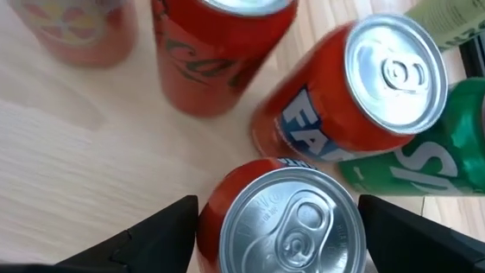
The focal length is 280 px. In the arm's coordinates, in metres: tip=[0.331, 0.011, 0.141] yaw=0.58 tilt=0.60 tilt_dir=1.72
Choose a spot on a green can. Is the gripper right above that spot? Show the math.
Green can: pixel (469, 158)
Spot straight below the gripper: (282, 205)
Error right in the image ~ 0.098 m
Error up in the image ~ 0.023 m
Image right, in the arm's axes = (cos(yaw), sin(yaw)) = (cos(0.58), sin(0.58)) = (0.836, 0.548)
Image up, in the arm's axes = (-sin(yaw), cos(yaw)) = (-0.548, 0.836)
Move = error right * image right + error up * image up = 0.098 * (0.836, 0.548) + 0.023 * (-0.548, 0.836) = (0.069, 0.073) m
Target = tip + move = (0.331, 0.011) + (0.069, 0.073) = (0.400, 0.084) m
Distance to move = sqrt(0.069**2 + 0.073**2) = 0.100 m
Lined up (within 0.02 m)? 0.100 >= 0.02, so no
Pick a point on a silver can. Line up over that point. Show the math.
Silver can: pixel (292, 249)
Spot straight below the gripper: (282, 205)
Error right in the image ~ -0.003 m
Error up in the image ~ -0.014 m
Image right, in the arm's axes = (cos(yaw), sin(yaw)) = (cos(0.58), sin(0.58)) = (0.836, 0.548)
Image up, in the arm's axes = (-sin(yaw), cos(yaw)) = (-0.548, 0.836)
Move = error right * image right + error up * image up = -0.003 * (0.836, 0.548) + (-0.014) * (-0.548, 0.836) = (0.005, -0.013) m
Target = tip + move = (0.331, 0.011) + (0.005, -0.013) = (0.336, -0.002) m
Distance to move = sqrt(0.005**2 + (-0.013)**2) = 0.014 m
Lined up to begin with (within 0.02 m)? 0.014 < 0.02, so yes
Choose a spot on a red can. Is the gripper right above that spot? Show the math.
Red can: pixel (85, 29)
Spot straight below the gripper: (282, 205)
Error right in the image ~ -0.093 m
Error up in the image ~ 0.094 m
Image right, in the arm's axes = (cos(yaw), sin(yaw)) = (cos(0.58), sin(0.58)) = (0.836, 0.548)
Image up, in the arm's axes = (-sin(yaw), cos(yaw)) = (-0.548, 0.836)
Move = error right * image right + error up * image up = -0.093 * (0.836, 0.548) + 0.094 * (-0.548, 0.836) = (-0.129, 0.028) m
Target = tip + move = (0.331, 0.011) + (-0.129, 0.028) = (0.202, 0.039) m
Distance to move = sqrt((-0.129)**2 + 0.028**2) = 0.132 m
Lined up (within 0.02 m)? 0.132 >= 0.02, so no
